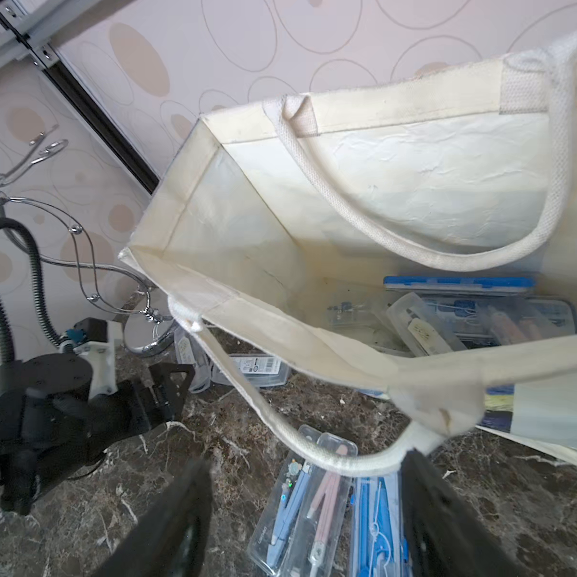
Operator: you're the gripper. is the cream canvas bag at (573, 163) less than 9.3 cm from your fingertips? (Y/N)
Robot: N
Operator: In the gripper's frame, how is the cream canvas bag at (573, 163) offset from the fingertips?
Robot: right by 16.0 cm, up by 6.3 cm, forward by 14.2 cm
